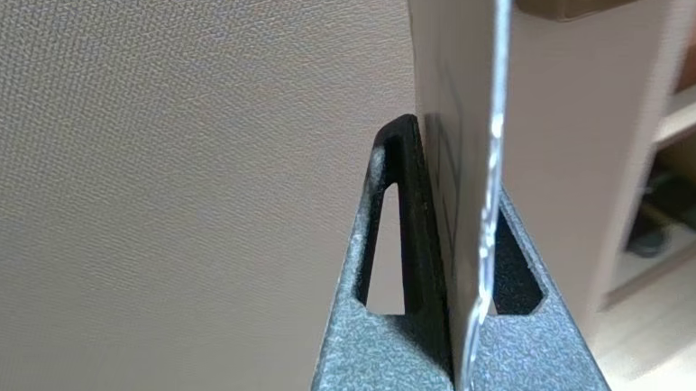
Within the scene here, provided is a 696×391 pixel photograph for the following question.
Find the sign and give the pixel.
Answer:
(492, 125)

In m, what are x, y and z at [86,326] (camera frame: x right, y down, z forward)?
(-0.096, 0.048, 0.222)

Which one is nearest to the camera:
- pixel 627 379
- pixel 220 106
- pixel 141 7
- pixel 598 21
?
pixel 141 7

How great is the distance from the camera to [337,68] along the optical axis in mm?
191

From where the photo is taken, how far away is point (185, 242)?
0.214m

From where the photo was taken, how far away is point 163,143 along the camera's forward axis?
0.184m

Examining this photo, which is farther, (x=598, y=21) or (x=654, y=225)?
(x=654, y=225)

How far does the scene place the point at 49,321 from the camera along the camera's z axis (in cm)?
21.2

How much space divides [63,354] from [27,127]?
0.101m

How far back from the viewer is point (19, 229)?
7.25 inches

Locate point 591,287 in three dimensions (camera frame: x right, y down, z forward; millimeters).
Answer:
(159, 60, 377)

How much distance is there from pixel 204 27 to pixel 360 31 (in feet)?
0.162

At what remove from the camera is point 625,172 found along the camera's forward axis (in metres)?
0.304

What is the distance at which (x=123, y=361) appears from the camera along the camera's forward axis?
0.241 meters

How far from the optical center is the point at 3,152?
0.546 ft

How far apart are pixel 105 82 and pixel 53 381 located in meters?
0.132

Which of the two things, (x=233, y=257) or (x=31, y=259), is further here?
(x=233, y=257)

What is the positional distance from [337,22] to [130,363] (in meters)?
0.161
